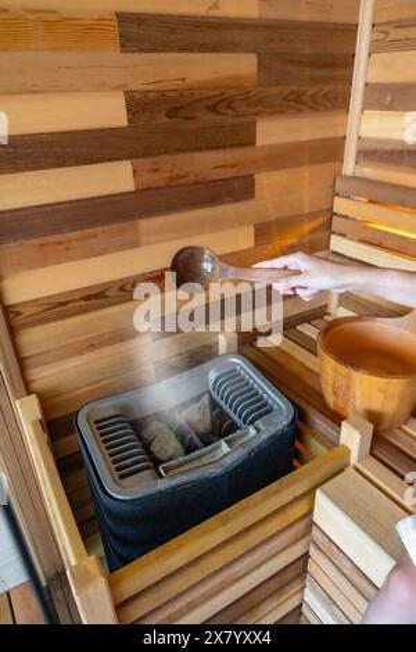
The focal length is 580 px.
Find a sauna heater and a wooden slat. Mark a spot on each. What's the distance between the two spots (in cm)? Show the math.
Sauna heater: at (207, 452), depth ≈ 125.5 cm
Wooden slat: at (223, 527), depth ≈ 109.5 cm
Difference across the image ≈ 11.1 cm
Depth difference = 125.5 - 109.5 = 16.0 cm
Total distance = sqrt(difference across the image^2 + depth difference^2) = sqrt(11.1^2 + 16.0^2) = 19.5 cm
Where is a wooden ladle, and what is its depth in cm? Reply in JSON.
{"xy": [217, 269], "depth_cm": 131.7}
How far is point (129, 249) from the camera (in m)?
1.370
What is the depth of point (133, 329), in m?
1.469
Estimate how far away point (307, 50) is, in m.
1.444
